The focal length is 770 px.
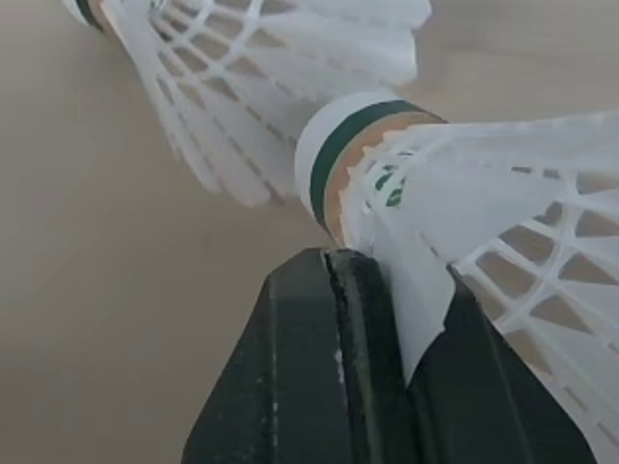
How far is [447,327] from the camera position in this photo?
0.231ft

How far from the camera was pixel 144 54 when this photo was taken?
157 millimetres

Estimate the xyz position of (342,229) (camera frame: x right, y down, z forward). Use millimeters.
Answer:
(4, 0, 105)

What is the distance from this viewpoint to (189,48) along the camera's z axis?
15.6cm

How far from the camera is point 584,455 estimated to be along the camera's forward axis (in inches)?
2.52

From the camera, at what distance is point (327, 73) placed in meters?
0.15

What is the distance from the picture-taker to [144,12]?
0.16 metres

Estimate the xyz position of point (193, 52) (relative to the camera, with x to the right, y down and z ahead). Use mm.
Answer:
(-24, -37, 156)

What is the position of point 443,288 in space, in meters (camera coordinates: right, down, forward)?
(0.013, 0.005, 0.074)

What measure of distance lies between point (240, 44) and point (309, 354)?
0.10 metres

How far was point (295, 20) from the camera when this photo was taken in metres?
0.15

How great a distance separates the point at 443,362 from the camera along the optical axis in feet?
0.22

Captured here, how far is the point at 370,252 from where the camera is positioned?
0.295 feet

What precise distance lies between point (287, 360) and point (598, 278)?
5.6cm

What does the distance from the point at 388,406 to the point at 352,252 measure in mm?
25
